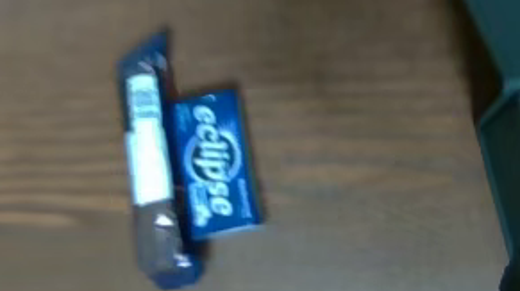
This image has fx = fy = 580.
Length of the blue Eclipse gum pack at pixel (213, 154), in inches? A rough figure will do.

3 inches

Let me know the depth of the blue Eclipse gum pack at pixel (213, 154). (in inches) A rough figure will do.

13 inches

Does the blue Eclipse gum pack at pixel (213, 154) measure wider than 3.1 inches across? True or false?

false

